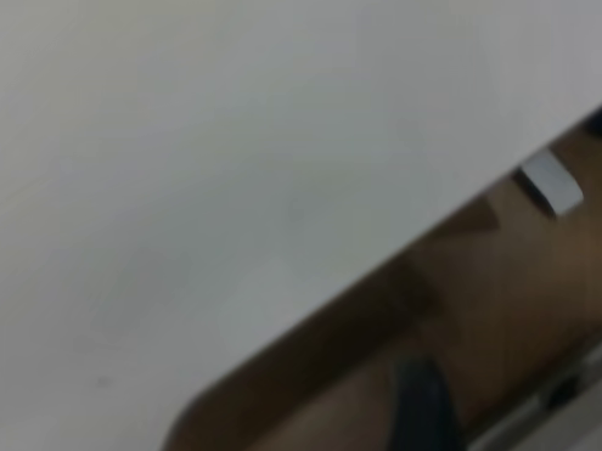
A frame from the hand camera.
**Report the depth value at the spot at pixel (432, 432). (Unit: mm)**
It's about 100 mm away.

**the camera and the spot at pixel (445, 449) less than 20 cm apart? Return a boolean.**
True

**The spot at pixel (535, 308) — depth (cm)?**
About 41.0 cm.

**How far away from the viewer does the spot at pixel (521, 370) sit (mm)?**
400 mm, roughly.

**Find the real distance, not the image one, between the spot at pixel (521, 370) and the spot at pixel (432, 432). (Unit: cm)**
32.0 cm

